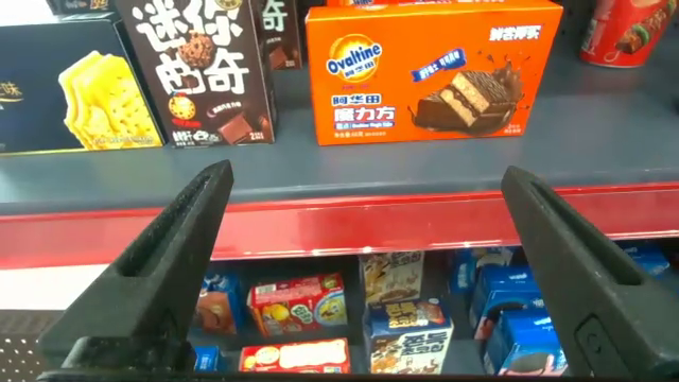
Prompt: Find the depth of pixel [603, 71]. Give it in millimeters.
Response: 353mm

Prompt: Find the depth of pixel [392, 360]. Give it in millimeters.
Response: 456mm

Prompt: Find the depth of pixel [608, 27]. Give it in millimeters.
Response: 345mm

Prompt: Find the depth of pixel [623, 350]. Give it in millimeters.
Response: 69mm

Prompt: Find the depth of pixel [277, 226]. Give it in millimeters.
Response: 238mm

